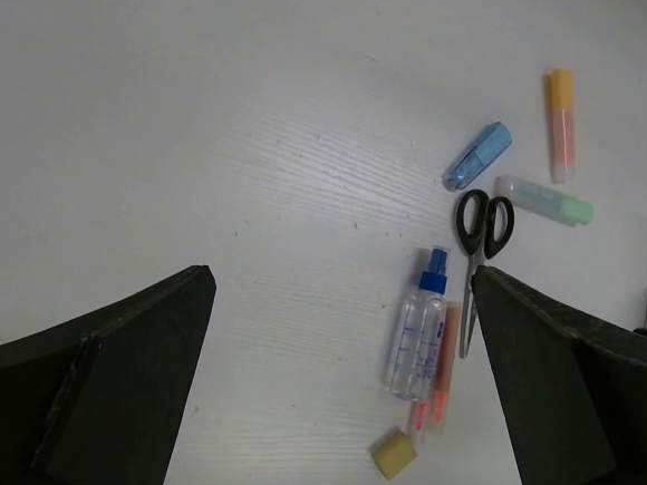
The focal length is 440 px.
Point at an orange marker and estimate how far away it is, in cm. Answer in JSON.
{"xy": [561, 78], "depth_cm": 45.0}
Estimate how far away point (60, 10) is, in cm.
28.9
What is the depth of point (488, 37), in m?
0.434
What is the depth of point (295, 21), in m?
0.354
